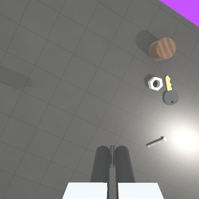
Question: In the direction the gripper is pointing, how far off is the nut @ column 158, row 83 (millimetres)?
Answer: Measured along the approach axis, the fingertips are short of the nut @ column 158, row 83 by 133 mm.

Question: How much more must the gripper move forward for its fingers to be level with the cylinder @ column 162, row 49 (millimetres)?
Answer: Along the gripper's pointing direction, the cylinder @ column 162, row 49 lies ahead of the fingertips by 110 mm.

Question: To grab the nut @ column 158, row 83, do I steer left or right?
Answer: The lateral correction needed for the nut @ column 158, row 83 is to the right.

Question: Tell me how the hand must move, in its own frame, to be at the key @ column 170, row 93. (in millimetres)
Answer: Expressed in the hand's own frame, the displacement to the key @ column 170, row 93 is 96 mm to the right, 37 mm up and 138 mm forward.

